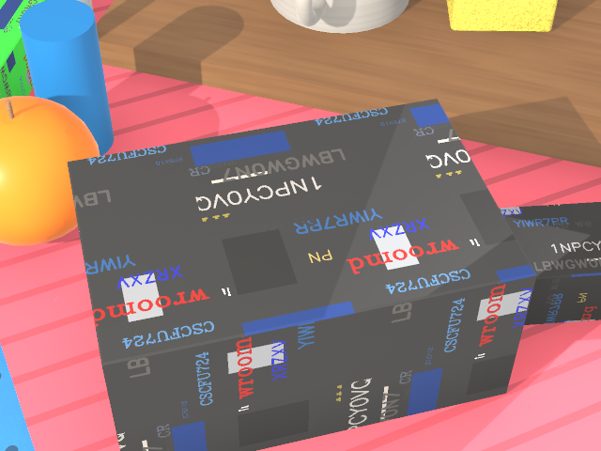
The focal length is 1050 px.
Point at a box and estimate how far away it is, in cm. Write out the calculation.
Pixel: (297, 280)
Edge pixels: (94, 317), (518, 245)
Size in the image = sqrt((518 - 94)^2 + (317 - 245)^2) = 430 px
True size ≈ 17.5 cm
Depth = focal length * true size / size in the image = 1050 * 17.5 / 430 = 42.7 cm
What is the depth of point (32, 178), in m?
0.499
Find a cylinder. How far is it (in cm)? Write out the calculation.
Pixel: (69, 62)
Edge pixels: (33, 84), (103, 73)
Size in the image = sqrt((103 - 33)^2 + (84 - 73)^2) = 71 px
True size ≈ 3.7 cm
Depth = focal length * true size / size in the image = 1050 * 3.7 / 71 = 54.7 cm
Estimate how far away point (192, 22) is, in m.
0.656
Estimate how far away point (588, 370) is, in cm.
49.5
